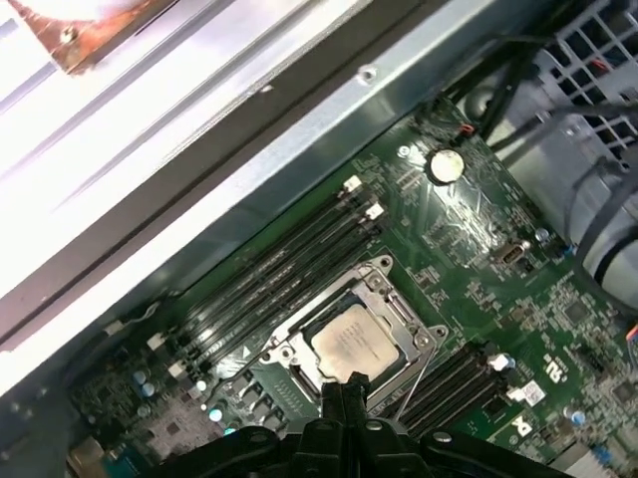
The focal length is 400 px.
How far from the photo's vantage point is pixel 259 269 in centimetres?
24.5

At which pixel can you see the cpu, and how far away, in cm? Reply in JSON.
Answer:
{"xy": [356, 344], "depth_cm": 23.9}

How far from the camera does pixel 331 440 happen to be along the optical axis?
0.319ft

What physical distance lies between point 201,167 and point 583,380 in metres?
0.269

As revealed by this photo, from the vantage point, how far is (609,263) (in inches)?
9.74

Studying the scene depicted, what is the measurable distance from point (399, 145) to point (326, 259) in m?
0.084

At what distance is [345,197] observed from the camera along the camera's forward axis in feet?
0.785

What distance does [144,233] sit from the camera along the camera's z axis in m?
0.096

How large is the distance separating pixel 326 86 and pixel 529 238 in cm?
20.4

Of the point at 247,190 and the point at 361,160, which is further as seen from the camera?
the point at 361,160

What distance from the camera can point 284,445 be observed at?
105 millimetres

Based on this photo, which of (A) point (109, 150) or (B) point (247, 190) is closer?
(B) point (247, 190)

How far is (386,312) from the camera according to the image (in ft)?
0.787

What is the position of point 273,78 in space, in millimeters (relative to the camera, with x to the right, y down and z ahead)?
(-11, -40, 94)

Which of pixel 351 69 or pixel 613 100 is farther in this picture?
pixel 613 100

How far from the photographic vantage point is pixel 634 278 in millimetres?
260

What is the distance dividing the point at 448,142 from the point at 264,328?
0.163 meters

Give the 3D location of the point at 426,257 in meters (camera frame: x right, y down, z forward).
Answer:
(0.068, 0.008, 0.247)
